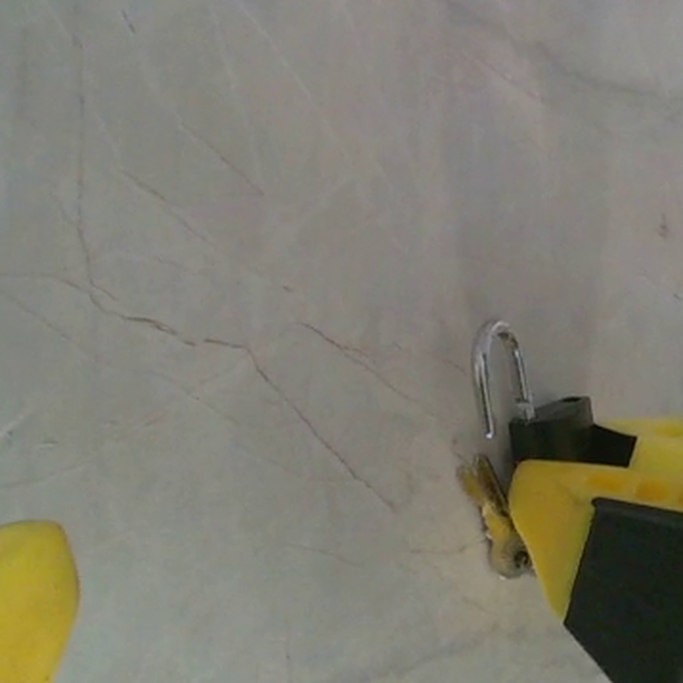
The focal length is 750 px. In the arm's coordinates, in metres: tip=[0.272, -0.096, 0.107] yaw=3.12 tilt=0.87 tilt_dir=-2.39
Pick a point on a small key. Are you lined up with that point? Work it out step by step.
Small key: pixel (506, 550)
Where the gripper would land if lowered straight down: (159, 477)
Gap right in the image ~ 0.102 m
Gap up in the image ~ -0.030 m
Image right, in the arm's axes = (cos(yaw), sin(yaw)) = (cos(3.12), sin(3.12)) = (-1.000, 0.022)
Image up, in the arm's axes = (-sin(yaw), cos(yaw)) = (-0.022, -1.000)
Move = gap right * image right + gap up * image up = 0.102 * (-1.000, 0.022) + (-0.030) * (-0.022, -1.000) = (-0.101, 0.032) m
New position = tip + move = (0.272, -0.096) + (-0.101, 0.032) = (0.171, -0.064) m
Length of the move = sqrt((-0.101)**2 + 0.032**2) = 0.106 m
Lined up (within 0.02 m)? 0.106 >= 0.02, so no
